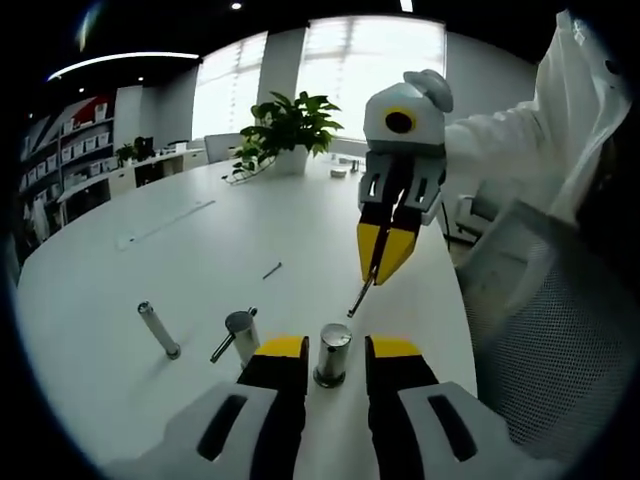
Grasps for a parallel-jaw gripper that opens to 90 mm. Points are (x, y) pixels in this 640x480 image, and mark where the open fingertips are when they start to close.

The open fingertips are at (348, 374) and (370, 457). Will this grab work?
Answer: No

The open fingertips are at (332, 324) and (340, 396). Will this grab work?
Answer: Yes

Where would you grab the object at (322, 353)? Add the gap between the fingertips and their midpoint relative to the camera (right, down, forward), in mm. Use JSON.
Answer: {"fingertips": [[298, 344], [366, 371]], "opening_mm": 54, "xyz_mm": [-2, 82, 138]}

